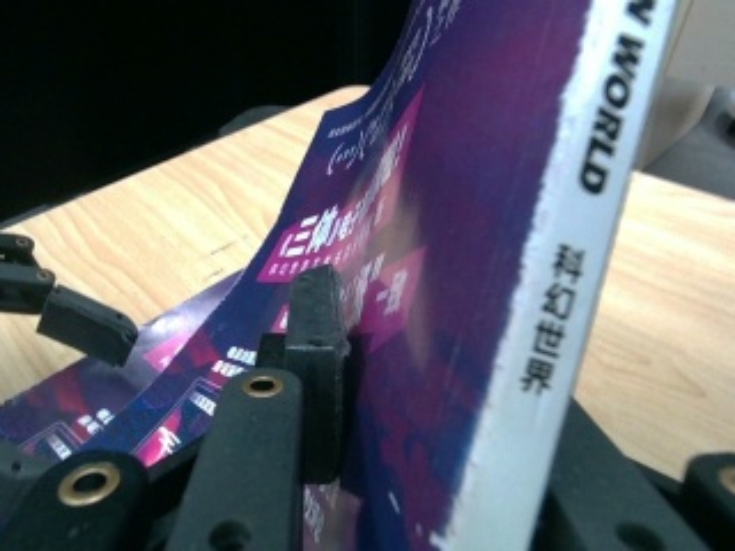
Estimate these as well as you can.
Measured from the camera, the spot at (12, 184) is 115.6 cm away.
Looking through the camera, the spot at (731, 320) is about 28.5 cm away.
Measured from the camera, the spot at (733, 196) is 144.6 cm away.
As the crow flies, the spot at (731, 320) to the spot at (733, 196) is 142.8 cm.
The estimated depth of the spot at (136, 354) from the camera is 22.9 cm.
